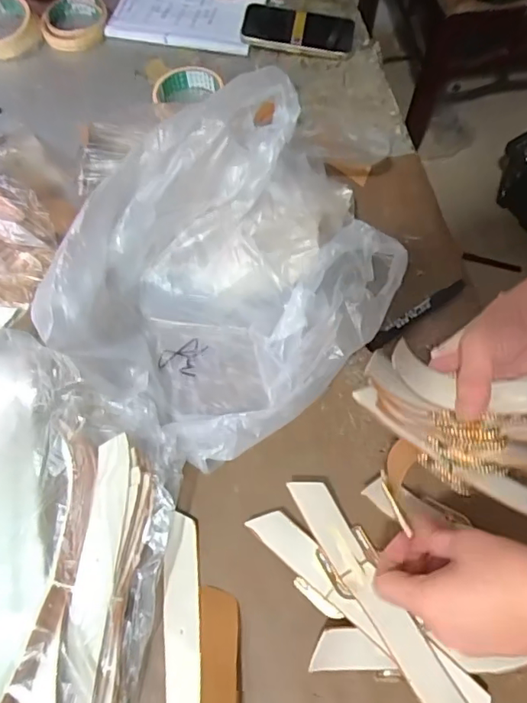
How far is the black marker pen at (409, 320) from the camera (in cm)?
54.6
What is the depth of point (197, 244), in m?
0.425
